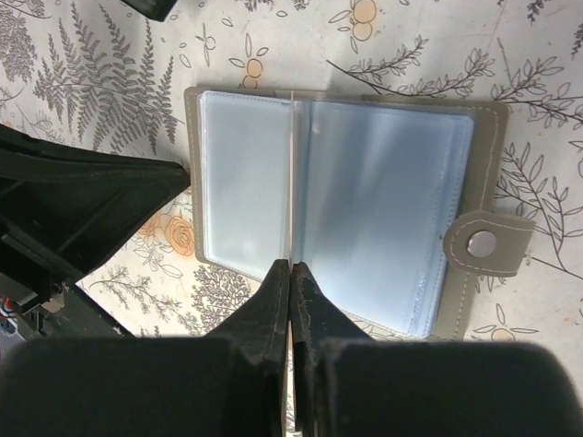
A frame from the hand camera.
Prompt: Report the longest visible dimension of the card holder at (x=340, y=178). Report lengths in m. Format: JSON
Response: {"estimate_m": 0.173}

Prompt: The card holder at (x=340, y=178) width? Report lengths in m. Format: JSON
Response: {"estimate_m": 0.103}

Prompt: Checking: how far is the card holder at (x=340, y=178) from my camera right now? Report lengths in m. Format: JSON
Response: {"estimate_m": 0.185}

